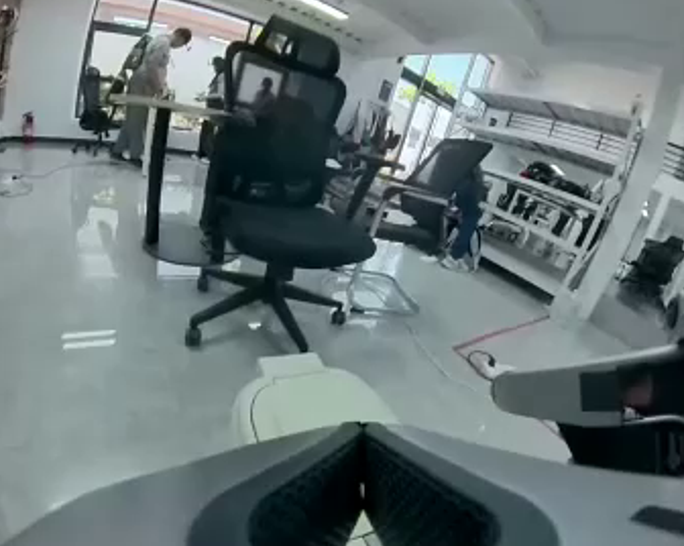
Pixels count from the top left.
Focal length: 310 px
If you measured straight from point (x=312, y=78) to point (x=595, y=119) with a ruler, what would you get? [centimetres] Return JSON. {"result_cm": 274.4}
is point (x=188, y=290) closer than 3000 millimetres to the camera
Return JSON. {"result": true}
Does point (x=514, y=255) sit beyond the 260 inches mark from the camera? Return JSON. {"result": false}
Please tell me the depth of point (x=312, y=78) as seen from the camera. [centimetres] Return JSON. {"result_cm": 110.3}
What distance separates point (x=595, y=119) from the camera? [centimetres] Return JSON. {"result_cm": 215.5}
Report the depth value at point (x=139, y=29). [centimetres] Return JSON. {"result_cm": 352.0}
